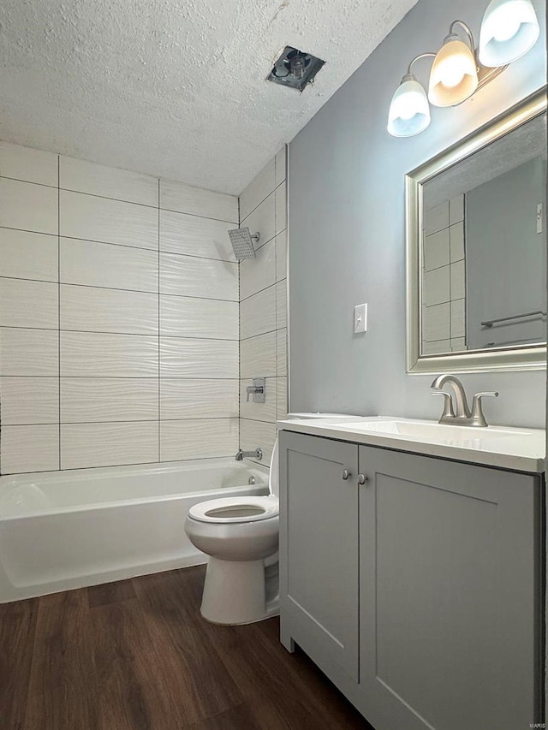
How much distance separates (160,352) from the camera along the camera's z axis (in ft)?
9.35

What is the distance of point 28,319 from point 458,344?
2325 millimetres

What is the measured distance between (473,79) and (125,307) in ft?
7.21

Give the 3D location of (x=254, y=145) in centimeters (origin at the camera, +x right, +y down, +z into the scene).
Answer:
(-11, -128, 248)

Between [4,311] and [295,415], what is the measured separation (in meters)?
1.79

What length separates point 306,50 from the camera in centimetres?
177

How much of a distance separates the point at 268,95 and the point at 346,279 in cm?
98

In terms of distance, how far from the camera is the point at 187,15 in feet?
5.22

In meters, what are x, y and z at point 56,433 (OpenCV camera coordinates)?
(-1.29, 0.41, 2.54)

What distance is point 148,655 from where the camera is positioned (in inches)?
58.3

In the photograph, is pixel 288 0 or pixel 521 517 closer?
pixel 521 517

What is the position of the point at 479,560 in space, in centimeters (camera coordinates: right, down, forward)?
(38, 36, 79)

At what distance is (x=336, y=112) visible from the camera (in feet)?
6.64

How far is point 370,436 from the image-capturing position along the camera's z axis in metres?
1.09

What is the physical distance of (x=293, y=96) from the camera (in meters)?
2.05

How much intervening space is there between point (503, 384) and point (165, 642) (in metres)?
1.46

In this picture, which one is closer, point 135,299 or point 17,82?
point 17,82

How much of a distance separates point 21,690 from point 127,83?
2387mm

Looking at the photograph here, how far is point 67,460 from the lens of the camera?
8.40 ft

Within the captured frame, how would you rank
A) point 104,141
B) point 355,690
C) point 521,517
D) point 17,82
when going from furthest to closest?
point 104,141 > point 17,82 > point 355,690 > point 521,517

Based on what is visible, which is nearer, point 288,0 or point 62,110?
point 288,0

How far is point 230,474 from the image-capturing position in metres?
2.88

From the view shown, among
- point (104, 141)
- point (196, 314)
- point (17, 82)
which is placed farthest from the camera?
point (196, 314)
